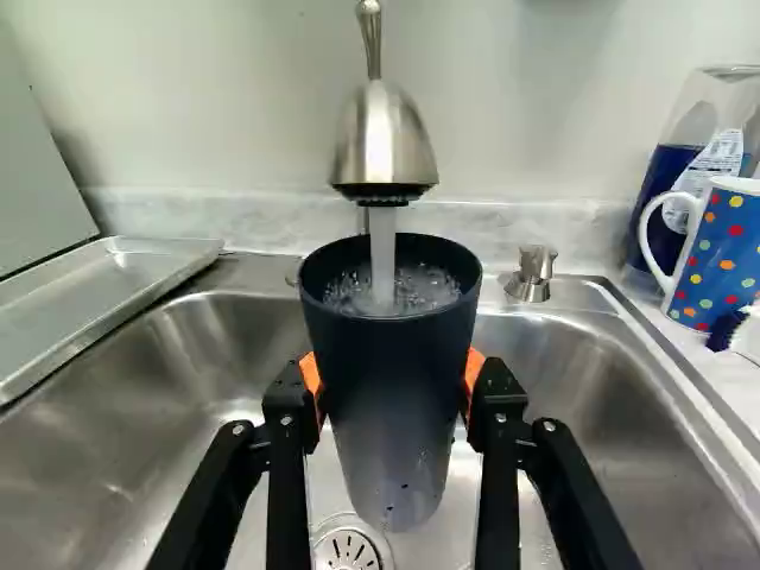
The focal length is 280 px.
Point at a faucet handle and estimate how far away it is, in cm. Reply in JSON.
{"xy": [537, 258], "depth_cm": 33.0}
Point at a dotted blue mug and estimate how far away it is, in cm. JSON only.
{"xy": [714, 282], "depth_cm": 26.7}
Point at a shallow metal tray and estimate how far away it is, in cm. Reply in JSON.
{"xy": [67, 302], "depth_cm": 37.0}
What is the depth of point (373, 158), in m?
0.114
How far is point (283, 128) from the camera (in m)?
0.405
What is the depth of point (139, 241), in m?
0.483
